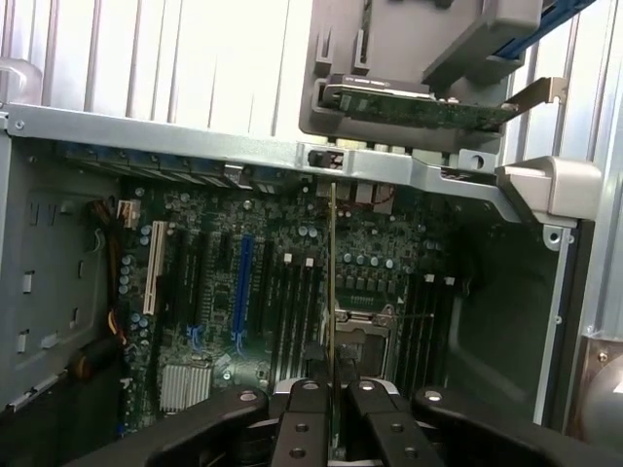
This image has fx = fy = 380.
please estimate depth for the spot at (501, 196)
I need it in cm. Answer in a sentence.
The spot at (501, 196) sits about 24.2 centimeters away.
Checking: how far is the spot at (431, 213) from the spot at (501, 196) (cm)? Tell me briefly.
Estimated: 13.6 centimeters.
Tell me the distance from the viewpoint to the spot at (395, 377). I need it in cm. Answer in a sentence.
It's 38.0 centimeters away.
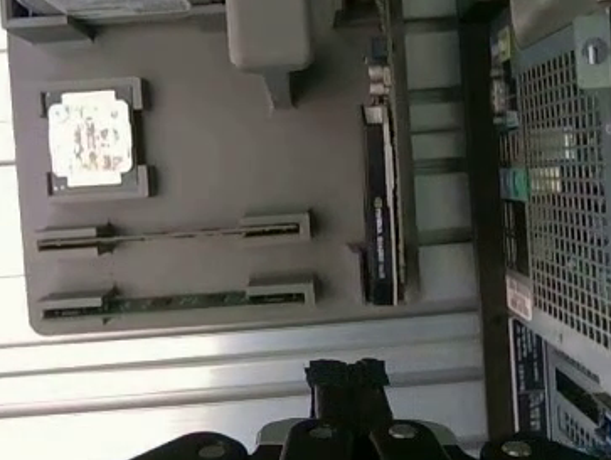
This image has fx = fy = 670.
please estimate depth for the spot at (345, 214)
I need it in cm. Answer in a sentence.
The spot at (345, 214) sits about 36.2 centimeters away.
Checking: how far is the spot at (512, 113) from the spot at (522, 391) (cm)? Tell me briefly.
Estimated: 15.1 centimeters.
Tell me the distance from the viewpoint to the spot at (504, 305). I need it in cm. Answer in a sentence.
It's 36.1 centimeters away.
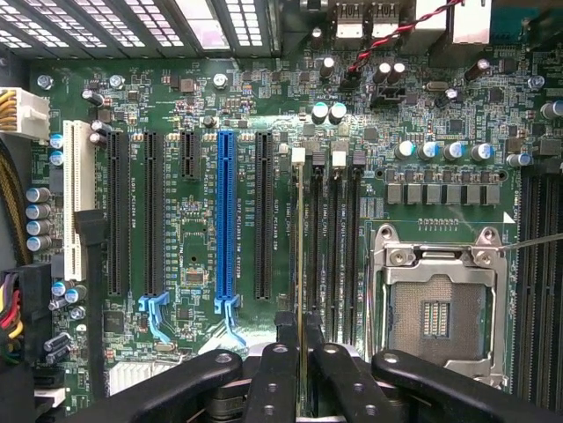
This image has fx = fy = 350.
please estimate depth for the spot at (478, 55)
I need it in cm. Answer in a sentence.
The spot at (478, 55) sits about 18.6 centimeters away.
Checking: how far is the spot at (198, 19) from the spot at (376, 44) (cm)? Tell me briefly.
Estimated: 8.1 centimeters.
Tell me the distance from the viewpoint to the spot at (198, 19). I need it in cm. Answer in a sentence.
It's 15.5 centimeters away.
